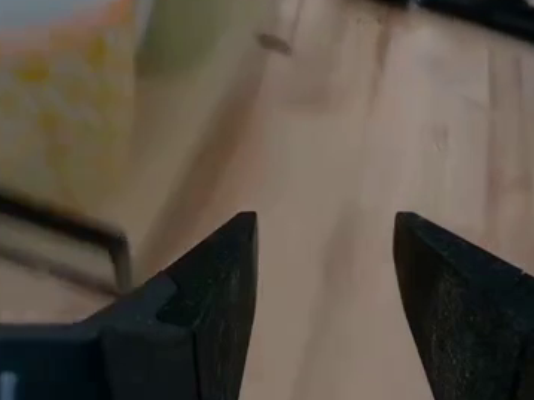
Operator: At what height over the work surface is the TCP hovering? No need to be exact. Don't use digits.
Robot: Twenty-six centimetres.
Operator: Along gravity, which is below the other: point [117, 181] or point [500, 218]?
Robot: Point [500, 218].
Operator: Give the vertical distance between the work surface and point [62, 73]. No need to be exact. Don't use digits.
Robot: Twenty-three centimetres.
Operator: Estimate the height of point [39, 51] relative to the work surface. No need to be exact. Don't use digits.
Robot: Twenty-five centimetres.
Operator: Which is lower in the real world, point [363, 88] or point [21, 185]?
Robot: Point [363, 88].
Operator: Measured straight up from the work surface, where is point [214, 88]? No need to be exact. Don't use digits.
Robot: Fifteen centimetres.
